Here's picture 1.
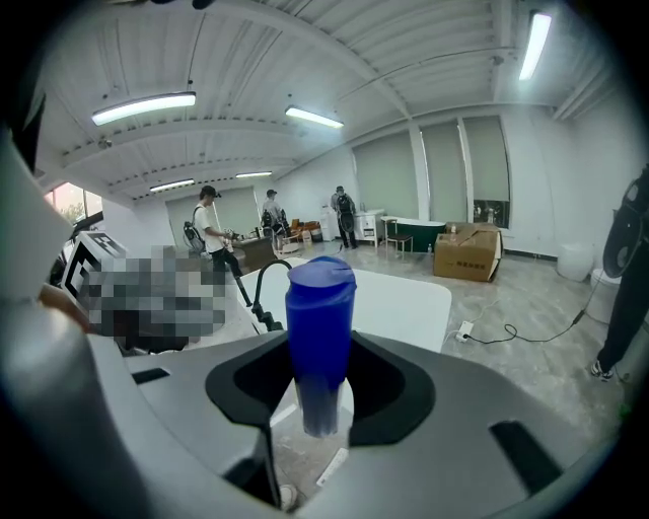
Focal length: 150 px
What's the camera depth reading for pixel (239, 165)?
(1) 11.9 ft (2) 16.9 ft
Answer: 1
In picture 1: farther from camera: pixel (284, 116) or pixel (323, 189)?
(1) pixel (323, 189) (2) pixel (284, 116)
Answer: 1
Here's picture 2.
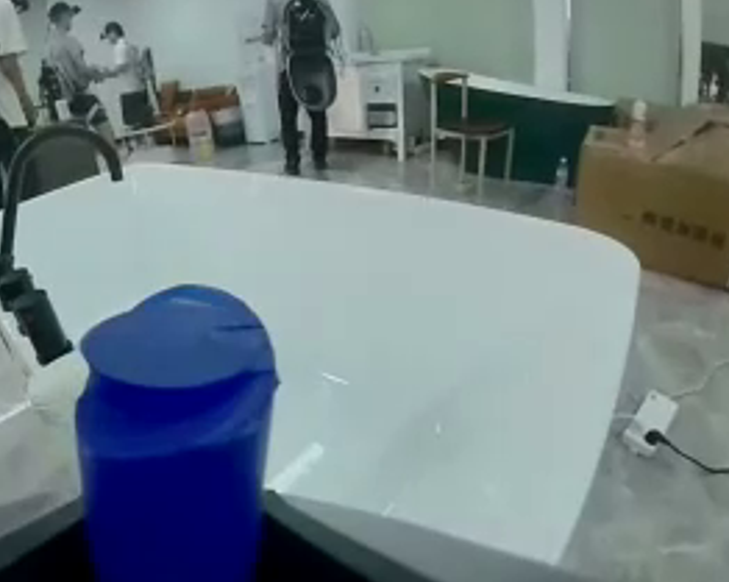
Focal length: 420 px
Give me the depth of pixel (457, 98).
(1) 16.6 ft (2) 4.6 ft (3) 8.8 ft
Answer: 3
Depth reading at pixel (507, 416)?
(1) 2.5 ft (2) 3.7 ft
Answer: 1
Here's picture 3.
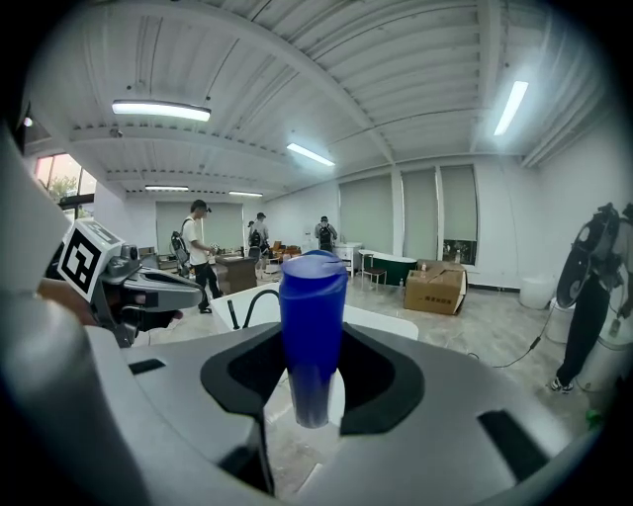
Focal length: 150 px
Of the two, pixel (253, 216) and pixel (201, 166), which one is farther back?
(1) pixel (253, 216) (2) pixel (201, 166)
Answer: 1
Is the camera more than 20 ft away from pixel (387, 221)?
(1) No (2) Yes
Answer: 1
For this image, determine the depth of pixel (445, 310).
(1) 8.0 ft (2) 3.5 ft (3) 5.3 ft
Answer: 3
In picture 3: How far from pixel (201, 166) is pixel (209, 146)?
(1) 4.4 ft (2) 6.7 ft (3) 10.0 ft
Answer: 1
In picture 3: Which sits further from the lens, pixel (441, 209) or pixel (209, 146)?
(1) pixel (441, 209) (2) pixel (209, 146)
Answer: 1
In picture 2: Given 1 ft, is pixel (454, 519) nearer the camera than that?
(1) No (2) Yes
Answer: 1
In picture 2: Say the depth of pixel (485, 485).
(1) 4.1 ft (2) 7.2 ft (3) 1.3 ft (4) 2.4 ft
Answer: 4
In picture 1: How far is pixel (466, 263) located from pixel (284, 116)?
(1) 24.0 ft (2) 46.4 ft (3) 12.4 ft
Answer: 3
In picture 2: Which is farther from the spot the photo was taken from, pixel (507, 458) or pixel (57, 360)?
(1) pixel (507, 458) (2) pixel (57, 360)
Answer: 1
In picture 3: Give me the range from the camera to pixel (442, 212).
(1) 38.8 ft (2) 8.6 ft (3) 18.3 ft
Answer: 2
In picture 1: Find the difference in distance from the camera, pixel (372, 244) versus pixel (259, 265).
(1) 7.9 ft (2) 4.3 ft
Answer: 2
